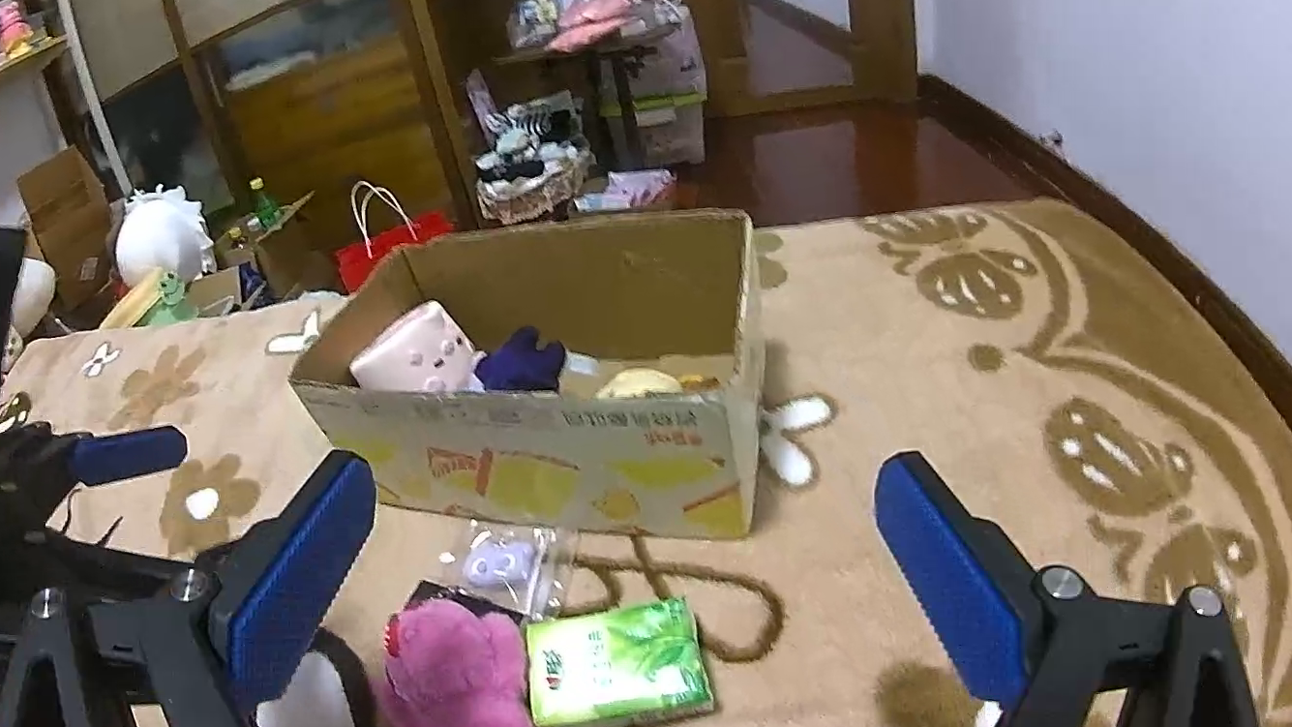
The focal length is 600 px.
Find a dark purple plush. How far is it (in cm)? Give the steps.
Pixel: (522, 361)
Opposite edges: (481, 359), (566, 359)
Size in the image = 566 − 481 = 85 px
Real size ≈ 5.0 cm
Depth = focal length × real size ÷ size in the image = 600 × 5.0 ÷ 85 = 35.3 cm
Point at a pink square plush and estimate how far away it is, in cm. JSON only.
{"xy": [420, 361], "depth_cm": 33.2}
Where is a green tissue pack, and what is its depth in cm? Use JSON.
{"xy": [618, 664], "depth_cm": 21.1}
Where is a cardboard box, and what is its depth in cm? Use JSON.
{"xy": [551, 466], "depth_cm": 27.1}
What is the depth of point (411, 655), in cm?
19.7
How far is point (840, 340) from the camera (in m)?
0.38
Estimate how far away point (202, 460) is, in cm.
39.9
